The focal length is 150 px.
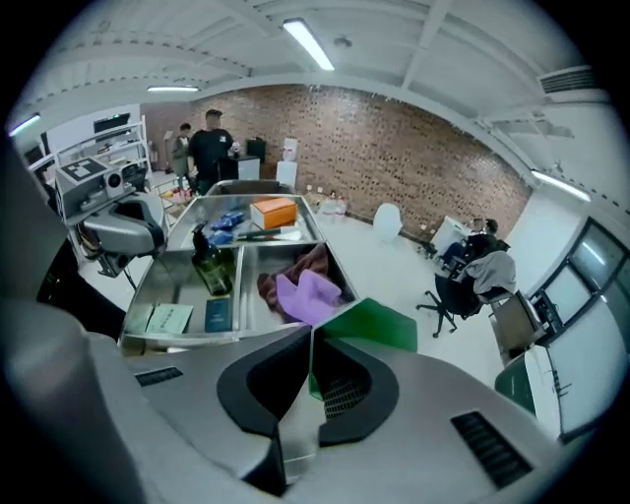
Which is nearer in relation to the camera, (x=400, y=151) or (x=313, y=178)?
(x=400, y=151)

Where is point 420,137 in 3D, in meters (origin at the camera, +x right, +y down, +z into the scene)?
(2.551, -2.595, 2.341)

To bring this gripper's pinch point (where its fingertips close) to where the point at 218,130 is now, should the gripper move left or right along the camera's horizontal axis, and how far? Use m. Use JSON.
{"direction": "left", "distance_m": 1.484}

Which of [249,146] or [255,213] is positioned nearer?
[255,213]

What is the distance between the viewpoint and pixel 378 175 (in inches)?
125.03

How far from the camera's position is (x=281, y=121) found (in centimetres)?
315.7

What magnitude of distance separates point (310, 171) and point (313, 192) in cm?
57.1

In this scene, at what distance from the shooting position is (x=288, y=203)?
59.4 centimetres

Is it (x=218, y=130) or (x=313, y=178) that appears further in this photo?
(x=313, y=178)

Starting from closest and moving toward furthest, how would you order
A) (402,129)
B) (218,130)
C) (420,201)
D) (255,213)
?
(255,213) → (218,130) → (402,129) → (420,201)

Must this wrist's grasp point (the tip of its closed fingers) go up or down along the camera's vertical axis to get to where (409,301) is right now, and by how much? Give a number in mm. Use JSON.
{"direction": "down", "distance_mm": 716}

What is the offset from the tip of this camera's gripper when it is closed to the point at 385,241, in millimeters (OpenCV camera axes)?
(1825, -312, 3101)

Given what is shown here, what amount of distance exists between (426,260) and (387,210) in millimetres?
1591

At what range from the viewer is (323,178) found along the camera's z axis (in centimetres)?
368.2

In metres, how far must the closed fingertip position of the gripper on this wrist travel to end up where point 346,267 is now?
2.347

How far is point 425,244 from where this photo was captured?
3.457 meters

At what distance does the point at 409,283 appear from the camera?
2.317m

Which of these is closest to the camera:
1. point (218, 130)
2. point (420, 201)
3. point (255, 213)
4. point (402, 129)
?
point (255, 213)

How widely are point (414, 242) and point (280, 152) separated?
4534 mm

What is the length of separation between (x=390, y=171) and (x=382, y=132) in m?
0.938

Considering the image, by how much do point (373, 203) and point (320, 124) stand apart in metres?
2.393

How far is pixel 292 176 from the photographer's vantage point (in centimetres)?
373.5

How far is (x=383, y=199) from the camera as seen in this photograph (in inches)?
135.40

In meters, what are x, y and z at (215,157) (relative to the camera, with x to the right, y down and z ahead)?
(-1.513, -1.580, 1.966)

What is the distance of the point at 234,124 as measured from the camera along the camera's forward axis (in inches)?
139.74

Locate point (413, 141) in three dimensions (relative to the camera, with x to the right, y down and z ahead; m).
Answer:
(2.413, -2.524, 2.454)

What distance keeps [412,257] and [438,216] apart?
1.477 m
